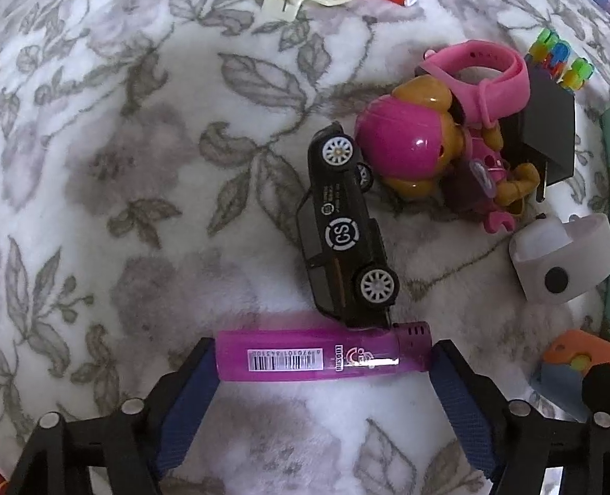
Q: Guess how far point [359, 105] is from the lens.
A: 0.135 meters.
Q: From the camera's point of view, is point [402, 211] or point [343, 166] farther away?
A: Point [402, 211].
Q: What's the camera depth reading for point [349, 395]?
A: 0.114 meters.
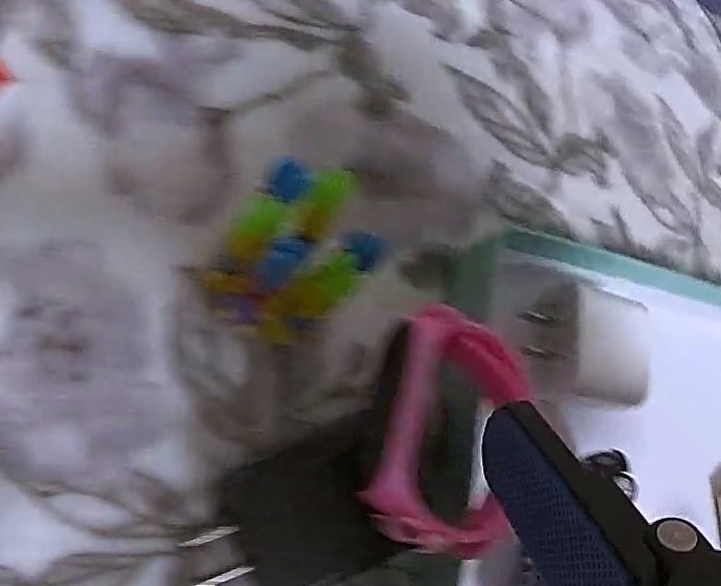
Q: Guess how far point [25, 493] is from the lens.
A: 0.145 meters.
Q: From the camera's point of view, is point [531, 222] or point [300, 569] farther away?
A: Point [531, 222].
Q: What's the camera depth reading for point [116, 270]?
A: 0.169 meters.
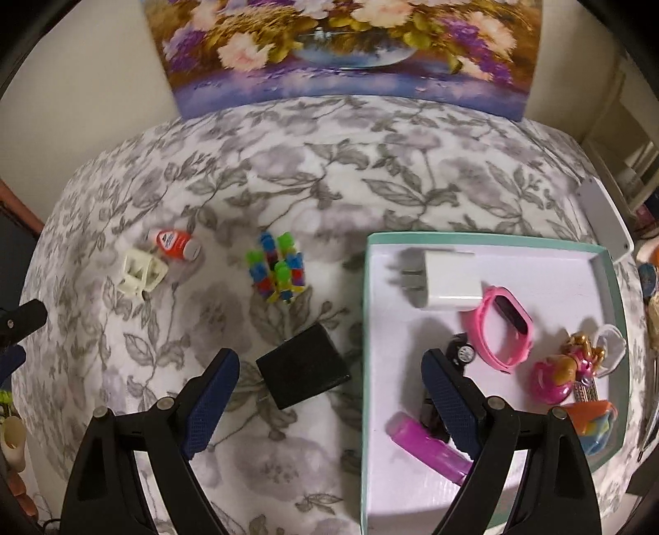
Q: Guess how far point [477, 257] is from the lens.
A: 0.187 meters.
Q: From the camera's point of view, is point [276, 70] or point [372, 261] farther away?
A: Point [276, 70].
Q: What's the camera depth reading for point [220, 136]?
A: 0.288 meters.
